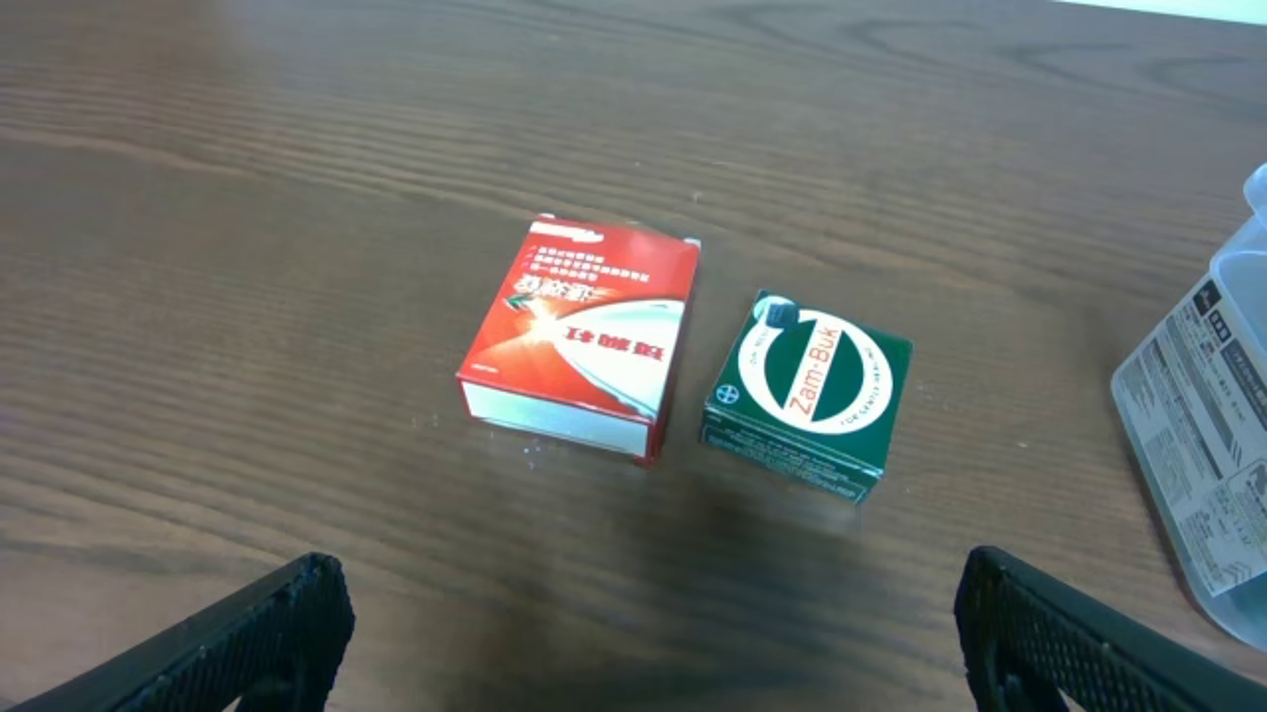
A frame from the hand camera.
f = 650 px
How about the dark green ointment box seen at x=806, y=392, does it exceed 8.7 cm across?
no
